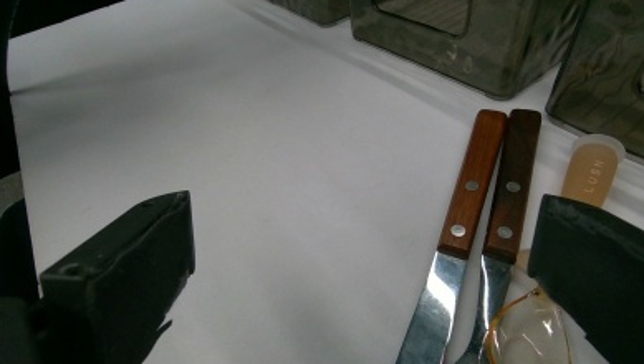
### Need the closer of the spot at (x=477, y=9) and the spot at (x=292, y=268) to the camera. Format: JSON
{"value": "spot at (x=292, y=268)"}

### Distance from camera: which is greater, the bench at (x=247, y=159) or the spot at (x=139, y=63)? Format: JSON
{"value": "spot at (x=139, y=63)"}

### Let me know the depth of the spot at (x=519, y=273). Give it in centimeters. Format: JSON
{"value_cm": 14.3}

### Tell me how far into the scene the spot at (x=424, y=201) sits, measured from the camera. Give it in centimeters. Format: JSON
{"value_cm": 17.7}

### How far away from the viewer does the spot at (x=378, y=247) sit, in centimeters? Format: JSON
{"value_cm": 16.4}

